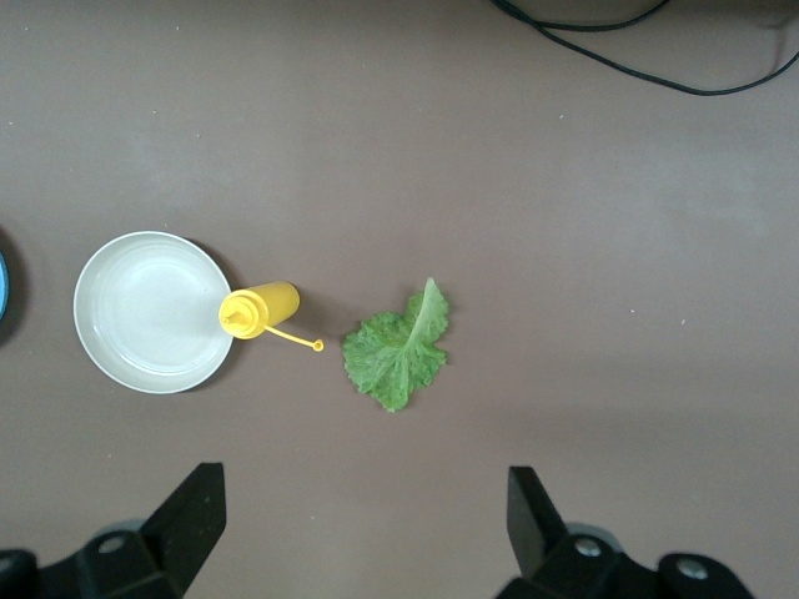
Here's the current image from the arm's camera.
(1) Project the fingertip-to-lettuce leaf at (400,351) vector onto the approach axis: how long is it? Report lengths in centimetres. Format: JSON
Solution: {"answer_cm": 42.0}
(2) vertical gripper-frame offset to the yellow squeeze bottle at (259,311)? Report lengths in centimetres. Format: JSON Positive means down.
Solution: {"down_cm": -1.7}
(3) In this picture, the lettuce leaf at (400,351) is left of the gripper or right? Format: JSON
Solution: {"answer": "right"}
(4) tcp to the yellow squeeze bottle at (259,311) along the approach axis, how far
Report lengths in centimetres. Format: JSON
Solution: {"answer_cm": 29.5}
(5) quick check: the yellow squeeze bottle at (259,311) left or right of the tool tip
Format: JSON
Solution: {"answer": "left"}
